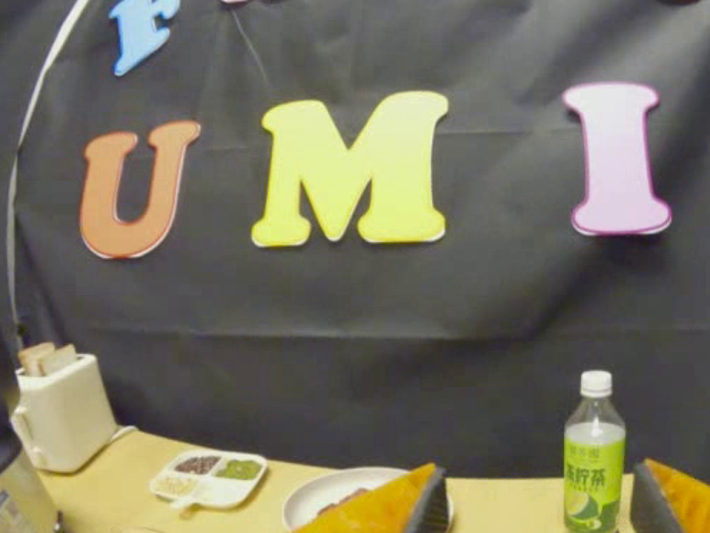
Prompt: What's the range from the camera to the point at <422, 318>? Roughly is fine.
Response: 0.74 metres.

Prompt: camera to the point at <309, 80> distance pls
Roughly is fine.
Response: 0.84 metres.

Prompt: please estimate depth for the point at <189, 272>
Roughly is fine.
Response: 0.85 metres.

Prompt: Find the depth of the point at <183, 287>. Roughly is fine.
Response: 0.85 metres.

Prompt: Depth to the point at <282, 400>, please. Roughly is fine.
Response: 0.81 metres.

